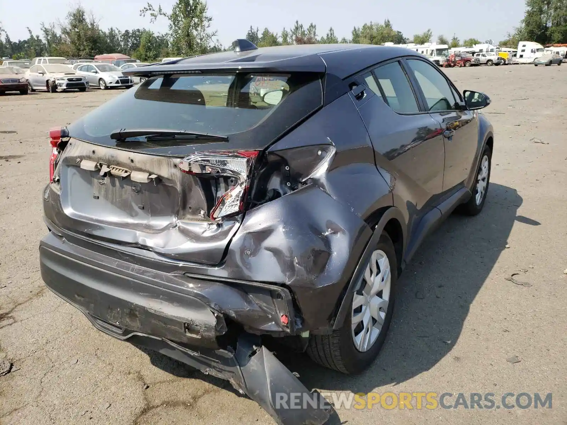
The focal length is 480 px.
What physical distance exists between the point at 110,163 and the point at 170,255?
24.8 inches

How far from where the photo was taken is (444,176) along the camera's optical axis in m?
3.98

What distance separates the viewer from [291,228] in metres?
2.21

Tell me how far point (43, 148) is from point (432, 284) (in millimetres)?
8060

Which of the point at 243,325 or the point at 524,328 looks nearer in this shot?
the point at 243,325

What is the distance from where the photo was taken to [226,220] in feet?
7.38

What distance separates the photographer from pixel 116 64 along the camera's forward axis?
106 feet

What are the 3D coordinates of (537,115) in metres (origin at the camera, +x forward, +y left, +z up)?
(12.20, -6.46, 2.46)

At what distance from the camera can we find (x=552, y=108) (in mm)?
13188

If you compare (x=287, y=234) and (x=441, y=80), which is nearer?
(x=287, y=234)

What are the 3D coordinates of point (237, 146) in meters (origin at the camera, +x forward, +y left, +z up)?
(2.24, 0.22, 0.31)

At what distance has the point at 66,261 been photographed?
2.63m

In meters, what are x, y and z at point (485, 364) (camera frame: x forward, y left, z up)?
(2.86, -1.20, -0.91)

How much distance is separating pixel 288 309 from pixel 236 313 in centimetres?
24

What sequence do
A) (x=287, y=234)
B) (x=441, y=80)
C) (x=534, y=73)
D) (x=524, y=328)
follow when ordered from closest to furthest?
(x=287, y=234) < (x=524, y=328) < (x=441, y=80) < (x=534, y=73)

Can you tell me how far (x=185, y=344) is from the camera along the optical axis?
7.46ft

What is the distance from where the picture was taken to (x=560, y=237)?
15.4ft

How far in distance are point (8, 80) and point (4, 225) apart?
22.1m

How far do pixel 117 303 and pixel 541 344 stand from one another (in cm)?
257

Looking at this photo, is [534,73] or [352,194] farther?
[534,73]

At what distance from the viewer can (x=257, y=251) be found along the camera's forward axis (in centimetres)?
220

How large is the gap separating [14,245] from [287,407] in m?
3.53

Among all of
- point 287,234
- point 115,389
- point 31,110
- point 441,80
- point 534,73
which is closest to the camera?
point 287,234
